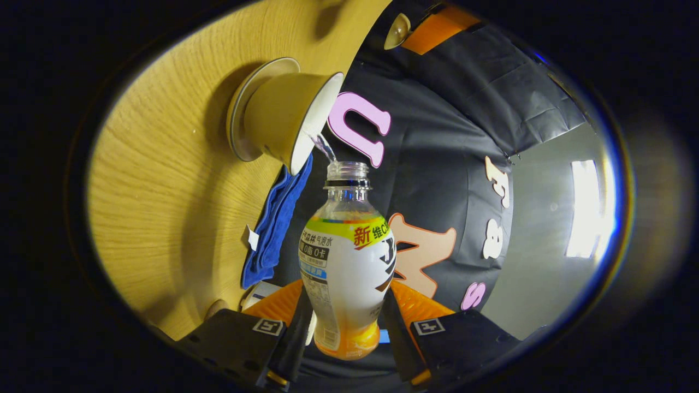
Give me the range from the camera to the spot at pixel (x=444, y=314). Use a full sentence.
The spot at pixel (x=444, y=314) sits 65 millimeters from the camera.
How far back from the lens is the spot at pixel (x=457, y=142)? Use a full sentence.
The scene depth at the spot at pixel (x=457, y=142) is 778 millimeters.
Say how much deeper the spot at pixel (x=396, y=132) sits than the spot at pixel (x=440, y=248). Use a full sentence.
Relative to the camera, the spot at pixel (x=396, y=132) is deeper than the spot at pixel (x=440, y=248) by 143 millimeters.
